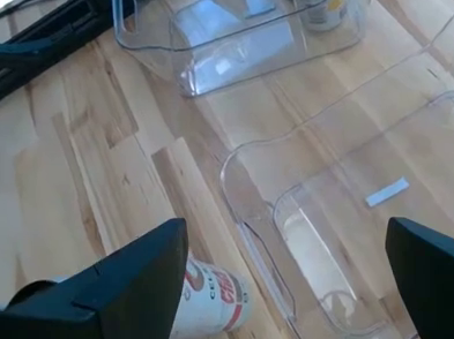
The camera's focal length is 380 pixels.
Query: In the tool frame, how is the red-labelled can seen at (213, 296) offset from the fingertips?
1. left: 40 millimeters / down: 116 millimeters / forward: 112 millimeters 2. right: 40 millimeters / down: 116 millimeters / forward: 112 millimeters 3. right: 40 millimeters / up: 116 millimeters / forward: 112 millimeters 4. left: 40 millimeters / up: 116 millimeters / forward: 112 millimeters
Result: 1
